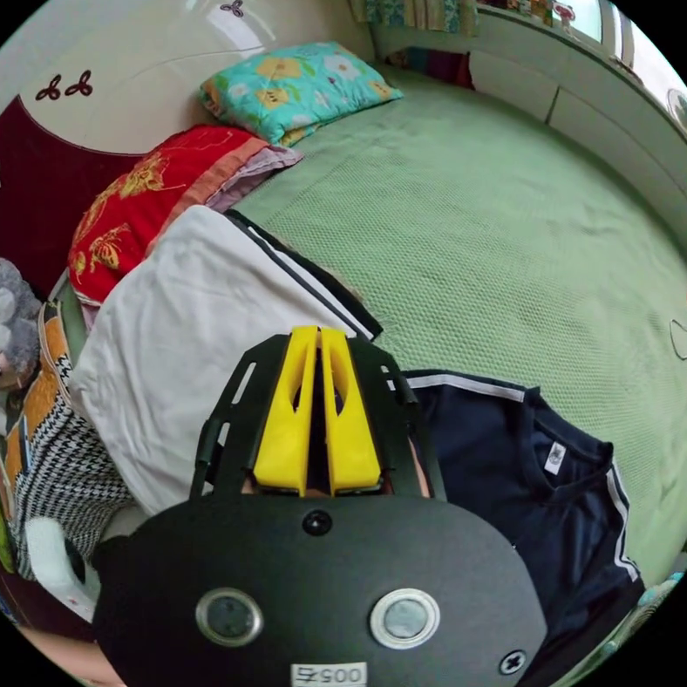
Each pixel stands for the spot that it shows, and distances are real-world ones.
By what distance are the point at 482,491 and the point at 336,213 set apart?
16.23 inches

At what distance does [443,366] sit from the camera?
0.835ft

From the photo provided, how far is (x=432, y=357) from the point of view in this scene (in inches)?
10.21

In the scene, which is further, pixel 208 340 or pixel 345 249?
pixel 345 249

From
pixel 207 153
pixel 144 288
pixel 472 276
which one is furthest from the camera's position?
pixel 207 153

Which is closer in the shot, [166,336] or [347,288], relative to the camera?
[166,336]

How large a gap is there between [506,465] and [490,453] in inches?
1.00

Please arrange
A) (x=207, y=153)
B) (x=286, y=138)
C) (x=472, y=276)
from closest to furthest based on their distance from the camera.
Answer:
(x=472, y=276) < (x=207, y=153) < (x=286, y=138)

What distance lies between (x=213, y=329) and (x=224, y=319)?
0.57 inches

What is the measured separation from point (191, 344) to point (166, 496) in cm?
19.1

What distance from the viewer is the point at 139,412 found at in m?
0.202

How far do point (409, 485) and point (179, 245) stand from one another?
281mm

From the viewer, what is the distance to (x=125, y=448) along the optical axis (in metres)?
0.202

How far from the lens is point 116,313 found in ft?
0.636

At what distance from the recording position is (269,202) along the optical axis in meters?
0.381

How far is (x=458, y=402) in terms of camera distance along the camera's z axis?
22.2cm

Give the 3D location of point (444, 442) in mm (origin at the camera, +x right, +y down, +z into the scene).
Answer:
(98, 95, 213)

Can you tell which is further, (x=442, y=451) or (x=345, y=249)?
(x=345, y=249)

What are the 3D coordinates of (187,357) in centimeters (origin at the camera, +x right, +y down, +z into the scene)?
(-15.0, 1.4, 20.6)

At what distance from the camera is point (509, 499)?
0.616 feet

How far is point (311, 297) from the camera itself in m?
0.230

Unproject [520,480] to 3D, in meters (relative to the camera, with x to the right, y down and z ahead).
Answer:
(0.190, 0.145, 0.197)

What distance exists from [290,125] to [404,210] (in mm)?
343
